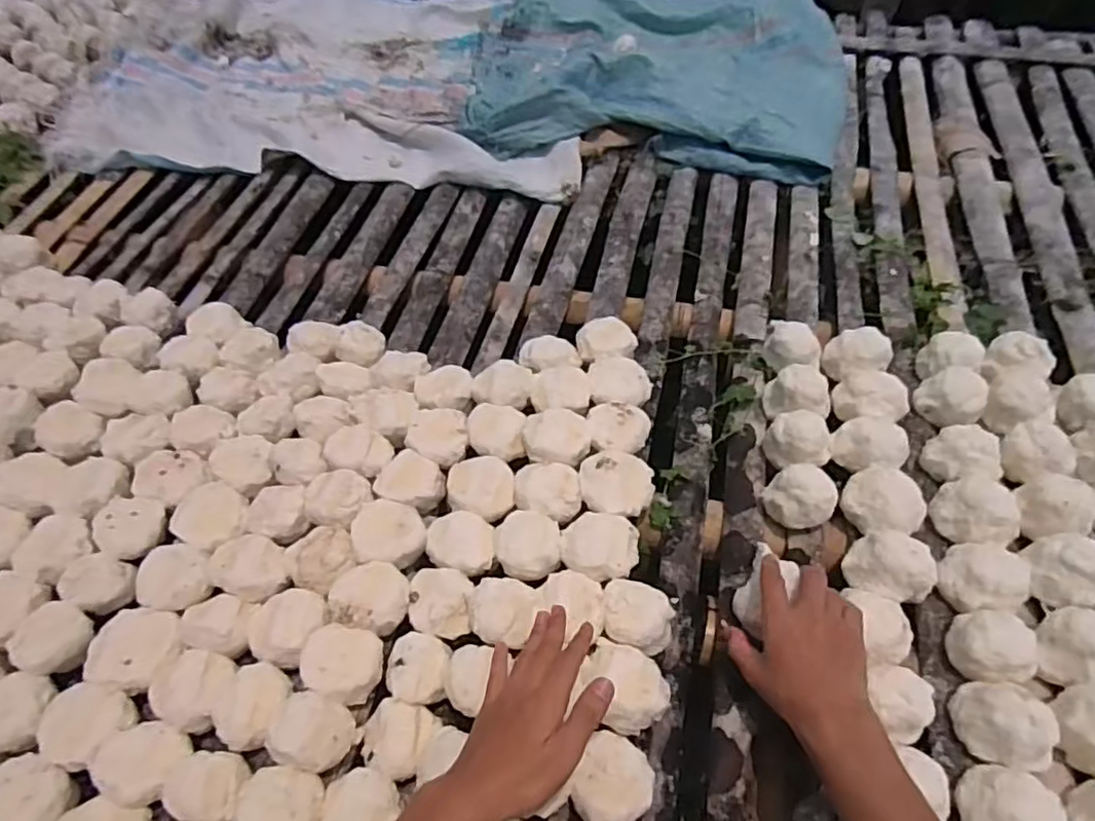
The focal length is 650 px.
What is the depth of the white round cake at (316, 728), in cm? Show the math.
Opposite edges: (274, 719), (349, 753)
Physical span ≈ 7.3 cm
Span in the image = √((349 − 274)² + (753 − 719)²) = 82 px
Distance = focal length × physical span / span in the image = 650 × 7.3 / 82 = 57.9 cm
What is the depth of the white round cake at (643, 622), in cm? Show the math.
Opposite edges: (647, 584), (647, 655)
Physical span ≈ 6.9 cm
Span in the image = 655 − 584 = 71 px
Distance = focal length × physical span / span in the image = 650 × 6.9 / 71 = 63.2 cm
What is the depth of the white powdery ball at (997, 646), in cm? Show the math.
Opposite edges: (944, 646), (1038, 647)
Physical span ≈ 8.5 cm
Span in the image = √((1038 − 944)² + (647 − 646)²) = 94 px
Distance = focal length × physical span / span in the image = 650 × 8.5 / 94 = 58.8 cm
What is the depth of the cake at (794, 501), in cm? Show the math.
Opposite edges: (760, 496), (838, 496)
Physical span ≈ 8.3 cm
Span in the image = 838 − 760 = 78 px
Distance = focal length × physical span / span in the image = 650 × 8.3 / 78 = 69.2 cm
